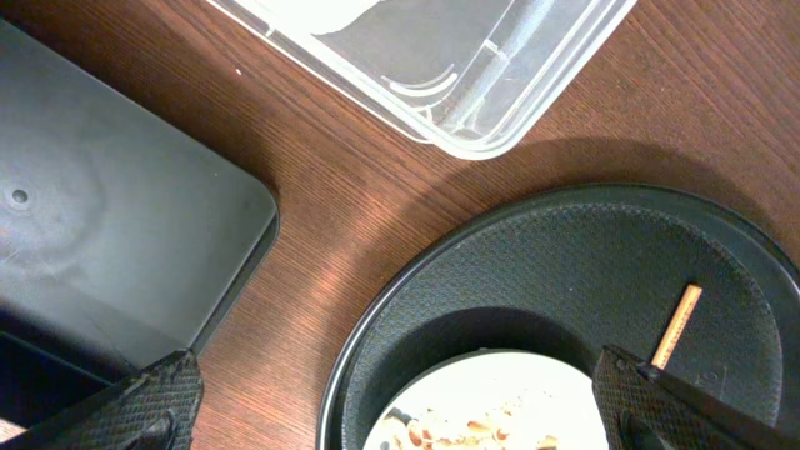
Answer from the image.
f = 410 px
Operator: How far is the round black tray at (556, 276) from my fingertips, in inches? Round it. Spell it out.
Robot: eight inches
